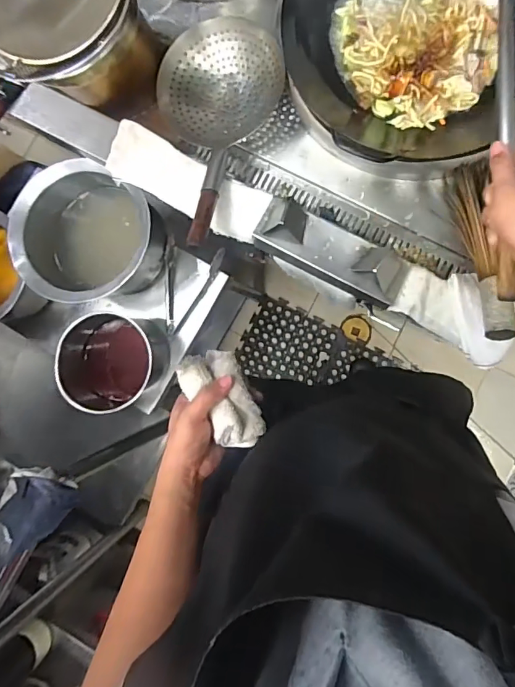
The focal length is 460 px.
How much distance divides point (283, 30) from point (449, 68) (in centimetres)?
27.0

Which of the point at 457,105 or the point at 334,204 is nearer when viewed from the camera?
the point at 457,105

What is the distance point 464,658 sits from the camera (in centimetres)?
20.6

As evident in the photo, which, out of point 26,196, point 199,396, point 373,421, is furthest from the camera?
point 26,196

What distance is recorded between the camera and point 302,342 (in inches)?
60.15

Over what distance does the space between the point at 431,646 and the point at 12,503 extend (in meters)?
0.75

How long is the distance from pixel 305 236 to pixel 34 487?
55.6 cm

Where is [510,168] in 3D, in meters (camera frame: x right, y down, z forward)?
(0.257, -0.177, 0.415)

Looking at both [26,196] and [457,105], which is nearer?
[457,105]

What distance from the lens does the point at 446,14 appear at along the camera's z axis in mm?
631

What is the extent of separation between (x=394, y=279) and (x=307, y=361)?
0.84 m

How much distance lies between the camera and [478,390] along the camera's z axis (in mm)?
1438

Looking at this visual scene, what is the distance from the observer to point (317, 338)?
1.52 meters

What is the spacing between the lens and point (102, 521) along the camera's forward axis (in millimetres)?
1498

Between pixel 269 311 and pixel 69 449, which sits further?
pixel 269 311

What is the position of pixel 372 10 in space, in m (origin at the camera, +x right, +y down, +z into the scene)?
(0.186, -0.546, 0.656)

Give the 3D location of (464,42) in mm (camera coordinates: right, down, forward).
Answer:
(327, -477, 627)

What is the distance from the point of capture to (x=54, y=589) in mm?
1122

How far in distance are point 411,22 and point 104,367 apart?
0.95 m

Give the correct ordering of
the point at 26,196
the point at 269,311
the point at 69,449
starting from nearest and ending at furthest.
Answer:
the point at 26,196
the point at 69,449
the point at 269,311

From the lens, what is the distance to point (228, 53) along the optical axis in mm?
768

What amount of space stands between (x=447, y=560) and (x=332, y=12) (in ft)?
2.57

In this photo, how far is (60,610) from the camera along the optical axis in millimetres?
1231
